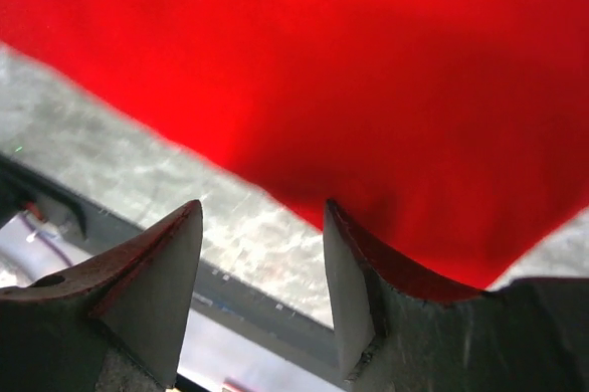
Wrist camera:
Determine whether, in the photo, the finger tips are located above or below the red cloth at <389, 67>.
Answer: below
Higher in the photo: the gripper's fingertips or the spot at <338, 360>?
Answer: the gripper's fingertips
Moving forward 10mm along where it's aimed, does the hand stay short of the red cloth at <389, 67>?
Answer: yes
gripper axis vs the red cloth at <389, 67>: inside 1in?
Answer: no
